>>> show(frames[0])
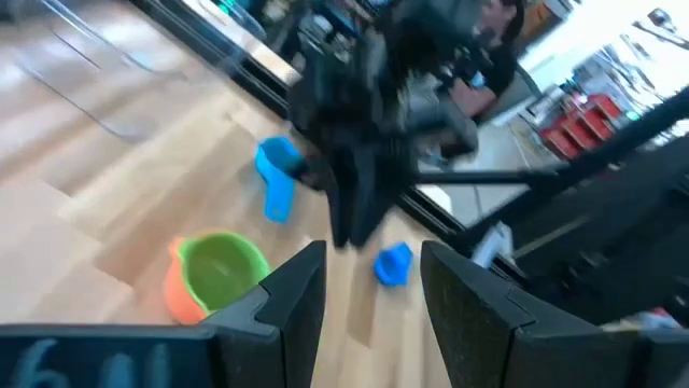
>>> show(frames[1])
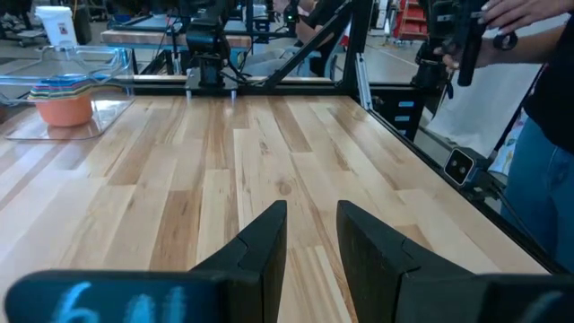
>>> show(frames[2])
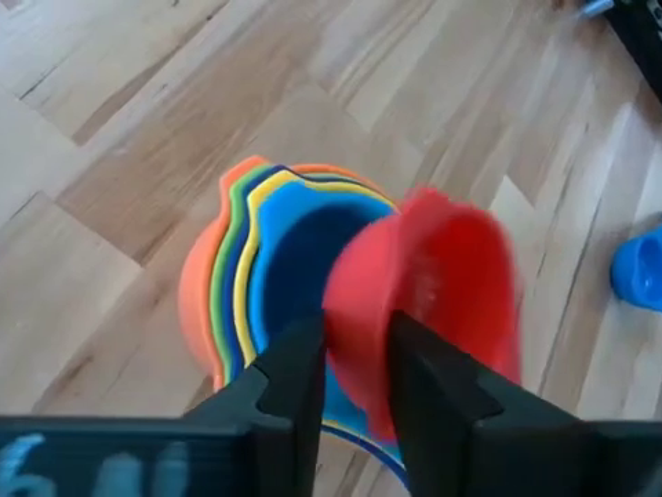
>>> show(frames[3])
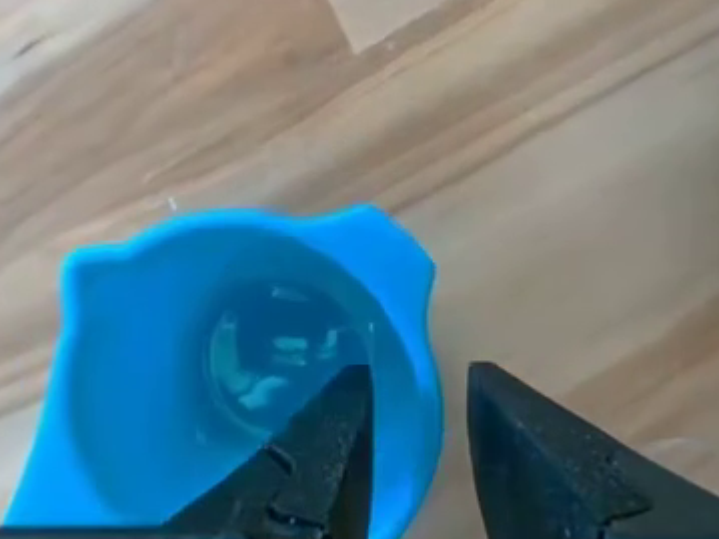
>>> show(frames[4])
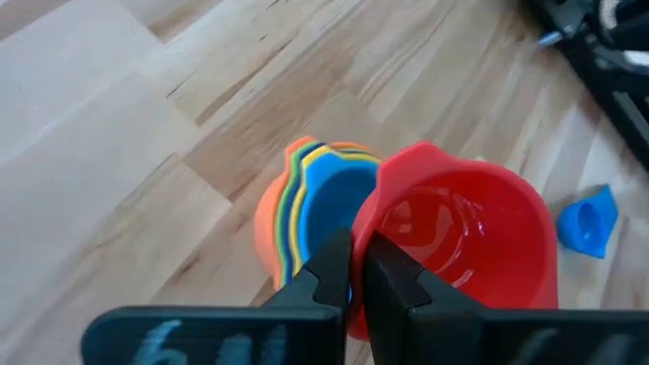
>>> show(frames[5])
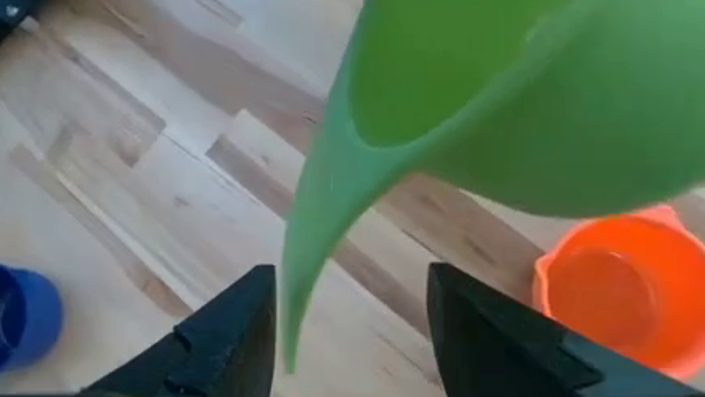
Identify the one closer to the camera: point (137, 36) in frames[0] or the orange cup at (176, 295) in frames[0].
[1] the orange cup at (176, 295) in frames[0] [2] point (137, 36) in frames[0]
1
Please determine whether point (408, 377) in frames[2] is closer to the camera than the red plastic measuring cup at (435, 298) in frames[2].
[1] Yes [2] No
1
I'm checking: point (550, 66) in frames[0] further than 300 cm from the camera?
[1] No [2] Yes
2
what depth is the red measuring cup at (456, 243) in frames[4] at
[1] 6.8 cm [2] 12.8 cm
2
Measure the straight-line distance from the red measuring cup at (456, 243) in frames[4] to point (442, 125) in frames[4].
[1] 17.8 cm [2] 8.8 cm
1
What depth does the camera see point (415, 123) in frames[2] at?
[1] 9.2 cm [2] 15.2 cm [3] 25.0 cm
3
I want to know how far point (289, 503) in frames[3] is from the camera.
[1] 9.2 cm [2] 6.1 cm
2
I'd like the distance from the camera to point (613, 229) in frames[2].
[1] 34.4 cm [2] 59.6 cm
1
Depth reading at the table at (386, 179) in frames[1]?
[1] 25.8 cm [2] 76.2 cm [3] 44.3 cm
3
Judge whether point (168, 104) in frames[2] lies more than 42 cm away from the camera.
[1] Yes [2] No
2
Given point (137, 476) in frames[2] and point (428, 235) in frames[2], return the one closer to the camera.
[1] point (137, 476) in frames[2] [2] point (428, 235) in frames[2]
1
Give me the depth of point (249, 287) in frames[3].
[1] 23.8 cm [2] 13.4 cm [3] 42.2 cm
2
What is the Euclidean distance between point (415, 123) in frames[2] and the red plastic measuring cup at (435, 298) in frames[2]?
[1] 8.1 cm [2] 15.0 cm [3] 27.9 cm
2
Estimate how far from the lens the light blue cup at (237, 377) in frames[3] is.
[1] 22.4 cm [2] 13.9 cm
2
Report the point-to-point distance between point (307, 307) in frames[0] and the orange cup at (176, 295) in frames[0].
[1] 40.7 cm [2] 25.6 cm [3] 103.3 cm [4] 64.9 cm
2
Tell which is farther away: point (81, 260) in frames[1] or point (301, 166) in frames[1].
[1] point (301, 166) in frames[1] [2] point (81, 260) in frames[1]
1
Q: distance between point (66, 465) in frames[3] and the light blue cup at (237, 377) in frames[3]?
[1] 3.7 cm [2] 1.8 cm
1
